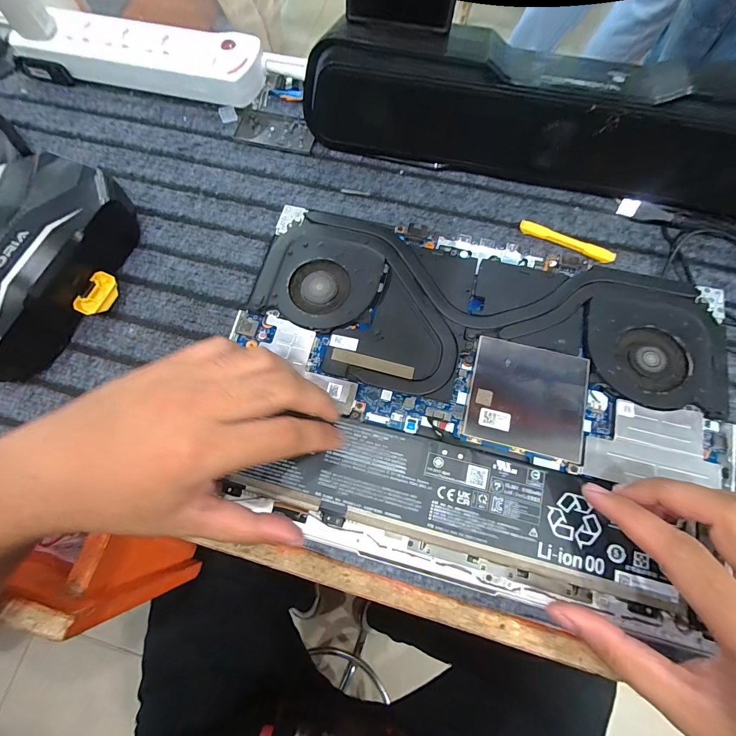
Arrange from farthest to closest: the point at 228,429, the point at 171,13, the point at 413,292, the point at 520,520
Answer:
the point at 171,13 > the point at 413,292 > the point at 520,520 > the point at 228,429

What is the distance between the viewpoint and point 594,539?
0.727ft

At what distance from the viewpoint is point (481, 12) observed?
167.1 cm

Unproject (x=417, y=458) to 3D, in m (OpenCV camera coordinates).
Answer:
(0.032, 0.062, 0.237)

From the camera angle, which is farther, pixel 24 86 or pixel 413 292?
pixel 24 86

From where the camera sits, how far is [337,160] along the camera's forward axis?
35.4 cm

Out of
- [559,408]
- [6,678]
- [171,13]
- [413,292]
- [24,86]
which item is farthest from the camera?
[171,13]

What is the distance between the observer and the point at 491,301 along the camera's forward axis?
277mm

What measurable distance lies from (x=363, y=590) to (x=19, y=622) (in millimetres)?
231

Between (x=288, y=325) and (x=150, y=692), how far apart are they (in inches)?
18.74

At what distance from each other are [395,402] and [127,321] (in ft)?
0.770

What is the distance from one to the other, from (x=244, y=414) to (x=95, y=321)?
221 mm

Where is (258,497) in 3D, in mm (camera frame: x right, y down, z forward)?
(-76, 89, 235)

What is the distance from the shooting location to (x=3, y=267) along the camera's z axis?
0.817 ft

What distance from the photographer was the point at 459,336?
266mm

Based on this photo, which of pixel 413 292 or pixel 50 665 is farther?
pixel 50 665

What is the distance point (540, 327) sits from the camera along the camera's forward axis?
10.63 inches

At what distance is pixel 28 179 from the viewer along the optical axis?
285mm

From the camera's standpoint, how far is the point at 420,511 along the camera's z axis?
0.742 feet

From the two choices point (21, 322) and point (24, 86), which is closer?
point (21, 322)

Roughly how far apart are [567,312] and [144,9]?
5.853 feet

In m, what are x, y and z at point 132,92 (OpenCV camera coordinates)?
(-0.252, -0.292, 0.380)

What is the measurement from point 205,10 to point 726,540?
2042 millimetres
